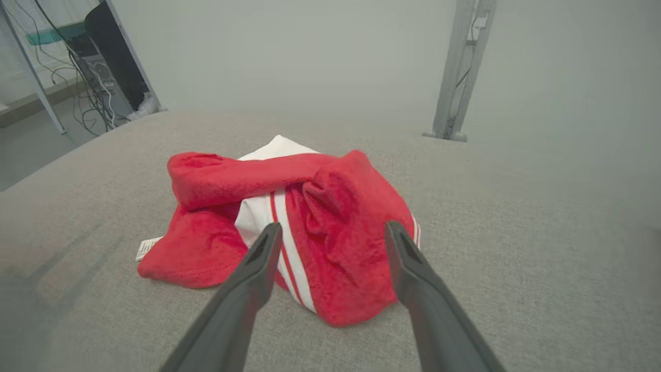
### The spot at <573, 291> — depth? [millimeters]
Around 192 millimeters.

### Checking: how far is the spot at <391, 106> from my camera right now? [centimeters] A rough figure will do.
Around 67 centimeters.

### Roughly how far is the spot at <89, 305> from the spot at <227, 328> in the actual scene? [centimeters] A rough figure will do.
Around 26 centimeters.

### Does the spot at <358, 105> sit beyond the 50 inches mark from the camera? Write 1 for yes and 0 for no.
0

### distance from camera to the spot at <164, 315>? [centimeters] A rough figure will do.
Around 21 centimeters.

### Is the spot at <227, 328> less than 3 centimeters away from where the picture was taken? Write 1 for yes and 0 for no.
0

